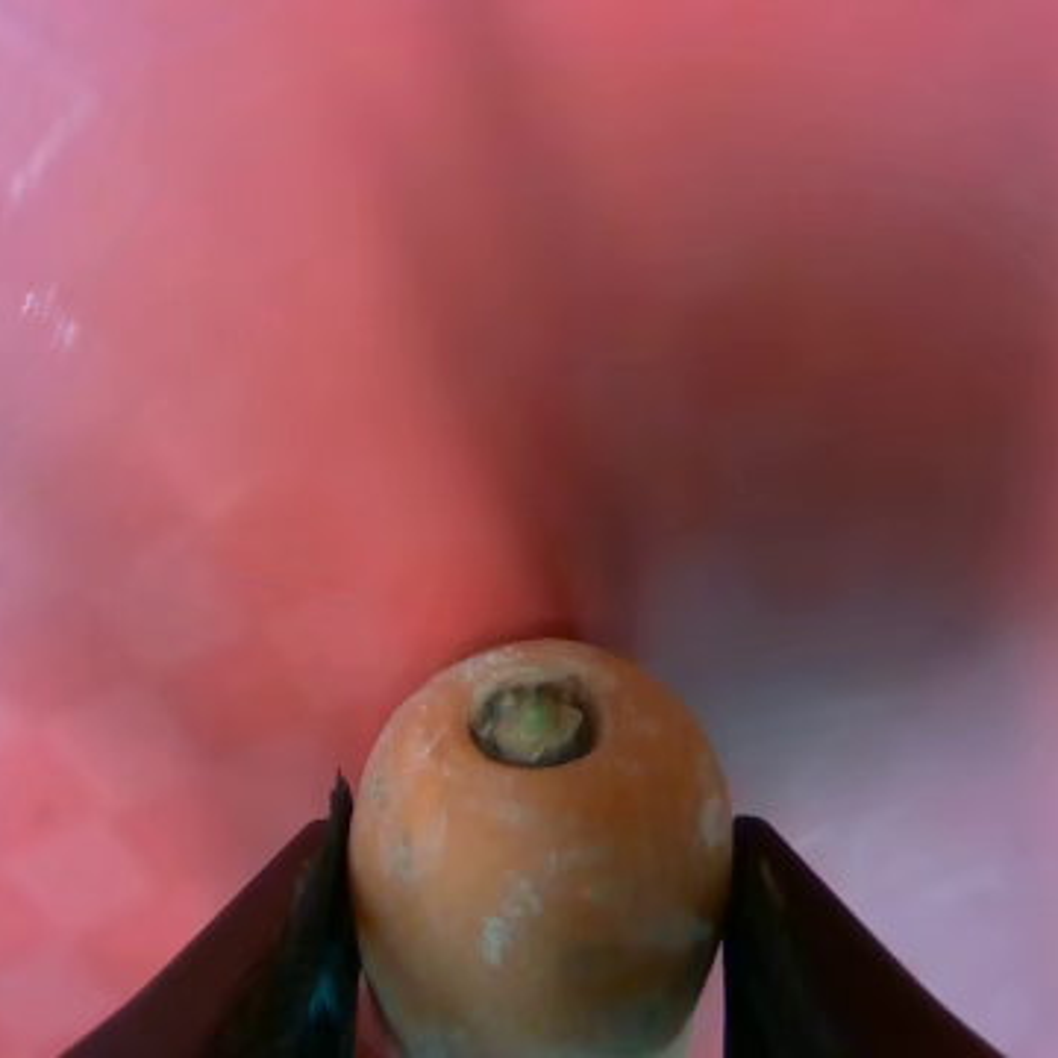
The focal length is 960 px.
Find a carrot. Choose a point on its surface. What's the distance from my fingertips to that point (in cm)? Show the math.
Where the fingertips would meet: pixel (536, 870), depth ~ 9.5 cm
Carrot: pixel (539, 841), depth ~ 7.8 cm
Forward = object depth - fingertip depth = 7.8 - 9.5 = -1.7 cm
Right of the fingertips ~ 0.0 cm
Down from the fingertips ~ -0.8 cm
Distance = sqrt(forward**2 + right**2 + down**2) = sqrt((-1.7)**2 + 0.0**2 + (-0.8)**2) = 1.9 cm
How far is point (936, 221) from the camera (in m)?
0.101
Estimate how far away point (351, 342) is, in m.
0.092
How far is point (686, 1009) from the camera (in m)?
0.082
